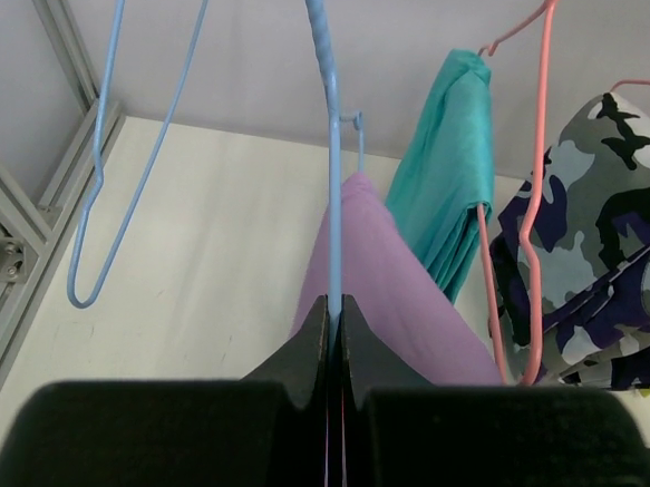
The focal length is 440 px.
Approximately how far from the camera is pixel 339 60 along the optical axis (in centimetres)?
65.3

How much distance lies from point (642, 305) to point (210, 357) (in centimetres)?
46.1

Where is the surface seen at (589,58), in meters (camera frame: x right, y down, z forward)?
(0.377, -0.264, 0.609)

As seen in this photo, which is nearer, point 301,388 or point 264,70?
point 301,388

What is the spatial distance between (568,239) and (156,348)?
1.643 feet

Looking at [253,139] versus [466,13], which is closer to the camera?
[466,13]

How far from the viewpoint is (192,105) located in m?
0.742

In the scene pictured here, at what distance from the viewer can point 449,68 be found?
17.98 inches

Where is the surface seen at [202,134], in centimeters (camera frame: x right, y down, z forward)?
(-21.1, -18.8, 76.3)

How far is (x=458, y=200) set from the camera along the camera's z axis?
12.29 inches

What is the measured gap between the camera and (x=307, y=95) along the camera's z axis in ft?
2.313

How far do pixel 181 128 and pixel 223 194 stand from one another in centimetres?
17.0

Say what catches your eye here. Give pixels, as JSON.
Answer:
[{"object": "blue hanger", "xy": [333, 183]}, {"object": "pink hanger", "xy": [540, 162]}]

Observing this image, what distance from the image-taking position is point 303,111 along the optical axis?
2.399 feet

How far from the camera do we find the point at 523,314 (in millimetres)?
525

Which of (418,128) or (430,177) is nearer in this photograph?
(430,177)

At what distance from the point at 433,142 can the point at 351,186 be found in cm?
18.9

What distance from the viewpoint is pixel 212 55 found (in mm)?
666
